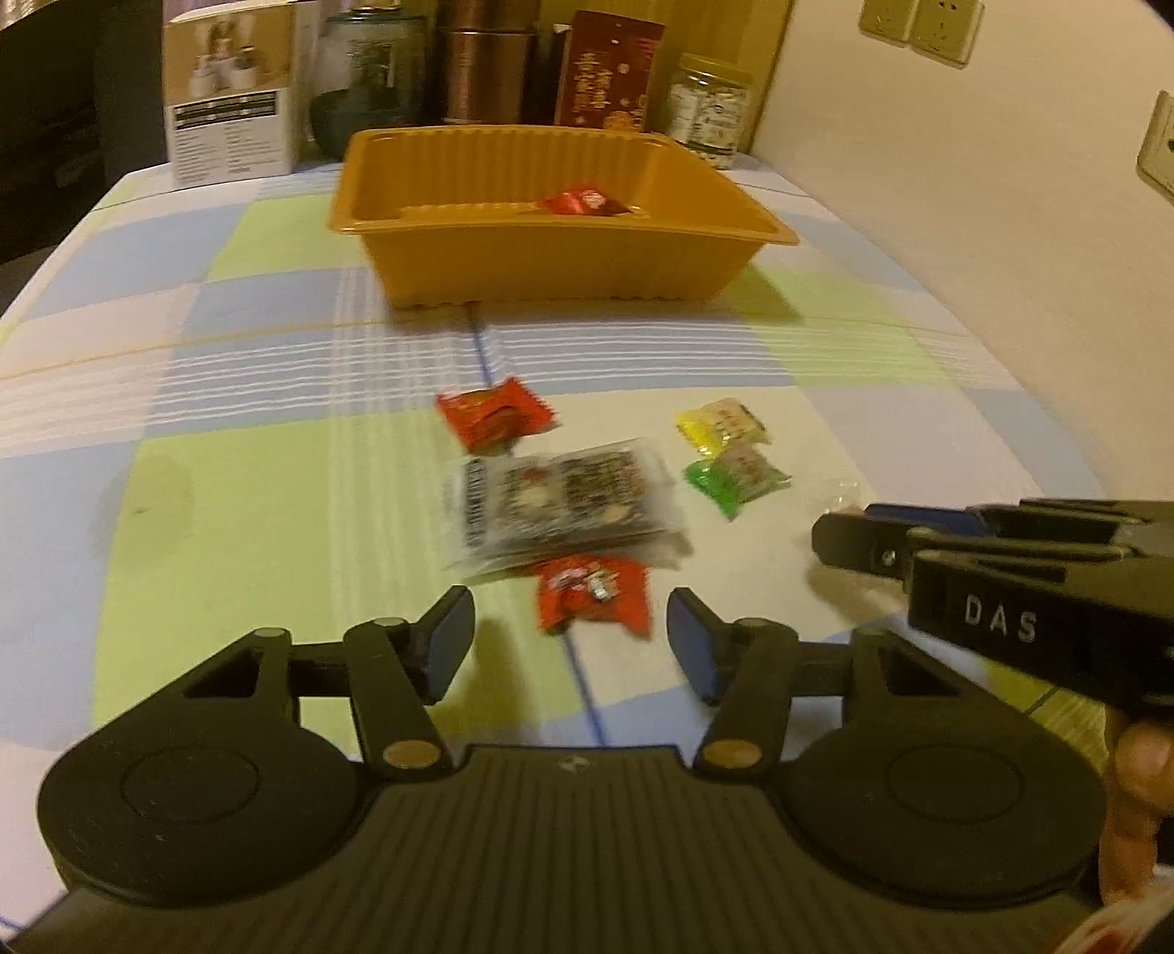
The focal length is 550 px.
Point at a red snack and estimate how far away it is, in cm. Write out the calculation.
Position in the image: (577, 588)
Endpoints: (539, 592), (646, 598)
Span in pixels = sqrt((646 - 539)^2 + (598 - 592)^2) = 107 px
Physical span: about 3.7 cm
Distance from the camera = focal length * physical span / span in pixels = 550 * 3.7 / 107 = 19.0 cm
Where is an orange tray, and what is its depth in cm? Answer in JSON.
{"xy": [679, 246], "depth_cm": 29.1}
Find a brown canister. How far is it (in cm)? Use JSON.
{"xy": [483, 67], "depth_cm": 43.4}
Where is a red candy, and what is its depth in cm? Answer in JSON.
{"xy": [585, 200], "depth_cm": 38.0}
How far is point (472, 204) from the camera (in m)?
0.40
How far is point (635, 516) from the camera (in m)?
0.19
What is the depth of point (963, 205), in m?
0.40
